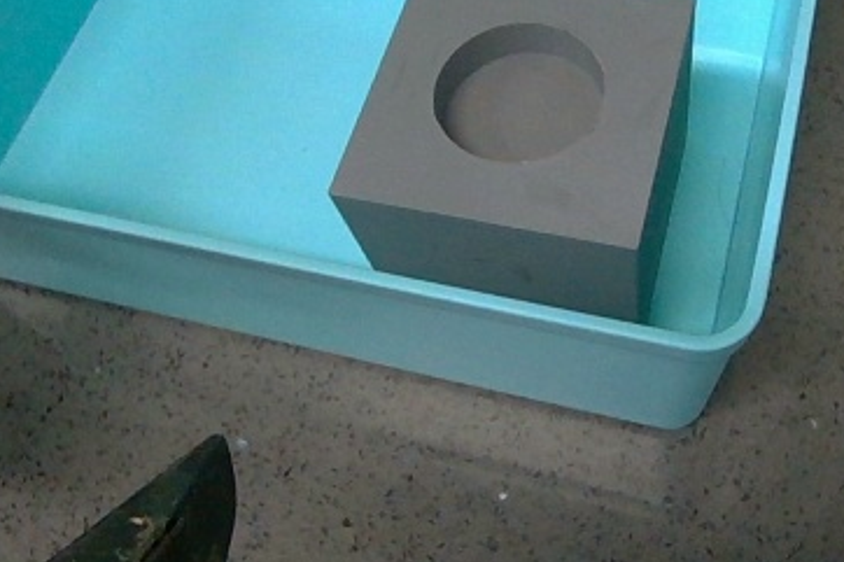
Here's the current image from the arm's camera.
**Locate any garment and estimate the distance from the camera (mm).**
Not in this picture

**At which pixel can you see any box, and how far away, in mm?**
(80, 220), 248 mm

